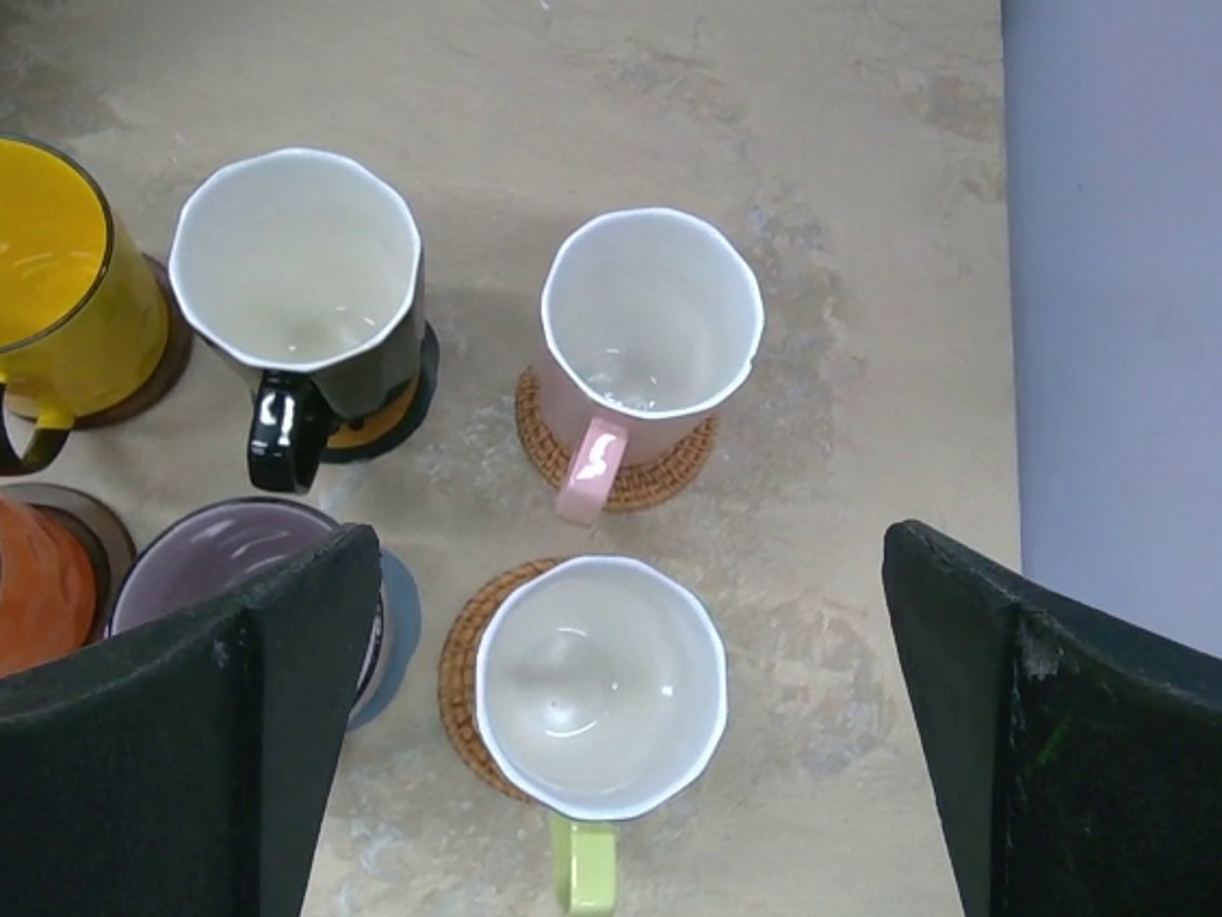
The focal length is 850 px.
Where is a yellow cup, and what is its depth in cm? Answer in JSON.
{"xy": [55, 272], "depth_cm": 37.1}
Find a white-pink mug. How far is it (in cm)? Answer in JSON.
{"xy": [653, 317], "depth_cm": 37.7}
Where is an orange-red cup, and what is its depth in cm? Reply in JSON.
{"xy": [11, 586], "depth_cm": 27.6}
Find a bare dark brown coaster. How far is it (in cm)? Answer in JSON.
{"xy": [109, 545], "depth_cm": 35.9}
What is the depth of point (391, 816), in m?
0.36
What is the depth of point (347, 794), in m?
0.36
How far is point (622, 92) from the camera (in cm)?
47.2
